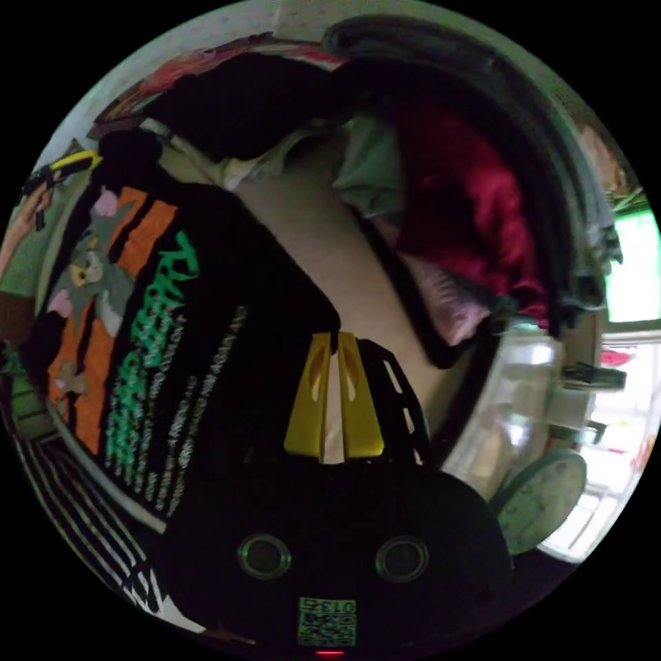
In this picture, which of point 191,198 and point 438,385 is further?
point 438,385

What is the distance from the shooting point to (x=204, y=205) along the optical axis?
20.2 centimetres

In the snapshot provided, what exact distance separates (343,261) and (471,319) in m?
0.202

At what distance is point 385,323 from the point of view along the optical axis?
270mm

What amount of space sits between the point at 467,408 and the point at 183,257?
494 mm

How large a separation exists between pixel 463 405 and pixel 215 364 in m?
0.393

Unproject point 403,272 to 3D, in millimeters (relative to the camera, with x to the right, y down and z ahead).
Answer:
(105, -96, 268)

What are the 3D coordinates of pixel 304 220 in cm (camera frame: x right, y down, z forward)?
(-3.9, -15.9, 23.7)

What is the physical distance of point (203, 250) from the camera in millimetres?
205

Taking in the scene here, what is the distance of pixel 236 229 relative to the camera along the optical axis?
21.5 centimetres

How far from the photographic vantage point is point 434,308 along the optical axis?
0.250 m

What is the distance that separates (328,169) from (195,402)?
1.294 feet

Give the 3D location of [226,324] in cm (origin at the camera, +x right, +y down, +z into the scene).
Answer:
(-13.0, -1.5, 21.6)

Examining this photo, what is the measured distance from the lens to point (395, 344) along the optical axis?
0.914 ft

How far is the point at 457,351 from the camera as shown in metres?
0.278

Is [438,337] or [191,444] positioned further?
[438,337]

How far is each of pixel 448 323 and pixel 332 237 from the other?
201 millimetres

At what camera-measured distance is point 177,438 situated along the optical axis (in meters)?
0.193

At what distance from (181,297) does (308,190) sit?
0.232 m

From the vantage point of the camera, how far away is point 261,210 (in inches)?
8.80

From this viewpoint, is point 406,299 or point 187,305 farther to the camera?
point 406,299
